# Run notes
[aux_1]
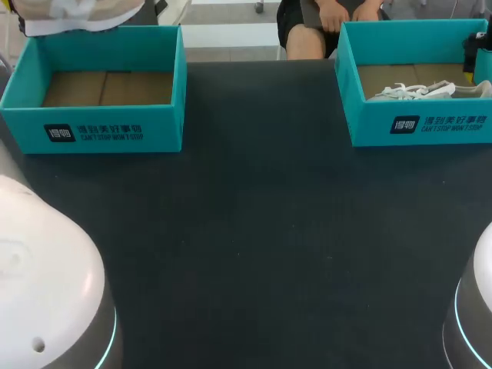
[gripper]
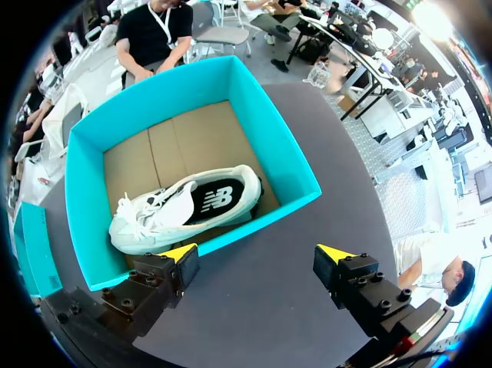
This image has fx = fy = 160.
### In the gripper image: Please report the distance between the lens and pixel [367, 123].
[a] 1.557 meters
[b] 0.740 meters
[a] 1.557 meters

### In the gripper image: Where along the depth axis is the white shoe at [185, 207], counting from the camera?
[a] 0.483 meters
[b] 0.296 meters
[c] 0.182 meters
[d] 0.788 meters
[c] 0.182 meters

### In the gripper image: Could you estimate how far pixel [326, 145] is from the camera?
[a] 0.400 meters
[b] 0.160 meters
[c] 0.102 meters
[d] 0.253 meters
[a] 0.400 meters

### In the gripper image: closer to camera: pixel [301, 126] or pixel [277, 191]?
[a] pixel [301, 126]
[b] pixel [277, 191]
[b] pixel [277, 191]

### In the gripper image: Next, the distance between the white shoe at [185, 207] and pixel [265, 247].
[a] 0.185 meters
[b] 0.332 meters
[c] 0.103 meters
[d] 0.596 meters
[a] 0.185 meters

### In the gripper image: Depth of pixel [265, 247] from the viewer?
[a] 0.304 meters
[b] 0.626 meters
[a] 0.304 meters

